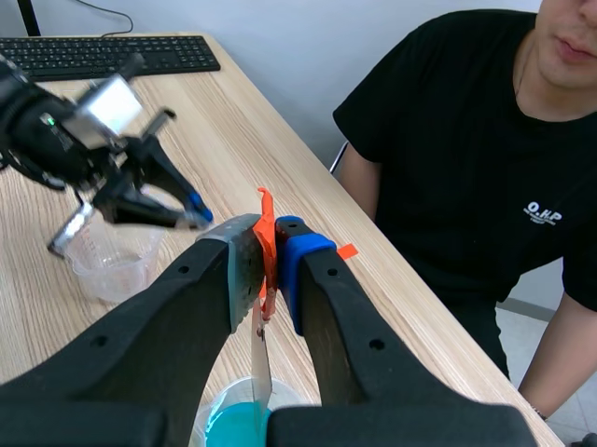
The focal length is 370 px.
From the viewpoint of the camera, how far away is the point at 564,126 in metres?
0.47

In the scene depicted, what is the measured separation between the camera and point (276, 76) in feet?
2.98

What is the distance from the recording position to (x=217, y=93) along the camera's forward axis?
722 mm

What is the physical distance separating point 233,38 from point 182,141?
1.264 feet

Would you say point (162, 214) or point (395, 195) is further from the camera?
point (395, 195)

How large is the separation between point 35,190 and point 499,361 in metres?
0.83

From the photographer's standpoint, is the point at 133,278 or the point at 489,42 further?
the point at 489,42

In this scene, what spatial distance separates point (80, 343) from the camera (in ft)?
0.21

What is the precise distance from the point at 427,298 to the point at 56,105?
49.5 cm

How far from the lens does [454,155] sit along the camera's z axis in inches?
22.50

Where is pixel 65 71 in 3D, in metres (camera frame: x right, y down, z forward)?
(-0.416, -0.263, 0.630)

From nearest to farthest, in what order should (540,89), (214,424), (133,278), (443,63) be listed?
1. (214,424)
2. (133,278)
3. (540,89)
4. (443,63)

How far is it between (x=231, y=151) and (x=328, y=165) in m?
0.51

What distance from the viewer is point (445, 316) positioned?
522 millimetres

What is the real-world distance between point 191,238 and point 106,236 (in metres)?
0.11

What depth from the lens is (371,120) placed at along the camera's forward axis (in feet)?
2.13

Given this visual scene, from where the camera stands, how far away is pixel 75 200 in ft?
1.60

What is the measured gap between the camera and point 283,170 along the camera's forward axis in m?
0.63

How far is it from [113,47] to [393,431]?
2.767ft

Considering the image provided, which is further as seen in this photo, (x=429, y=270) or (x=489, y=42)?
(x=429, y=270)

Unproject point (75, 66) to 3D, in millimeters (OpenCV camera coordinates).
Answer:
(-408, -277, 643)

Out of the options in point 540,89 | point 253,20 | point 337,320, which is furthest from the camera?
point 253,20

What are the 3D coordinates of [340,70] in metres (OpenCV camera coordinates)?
(0.088, -0.368, 0.883)
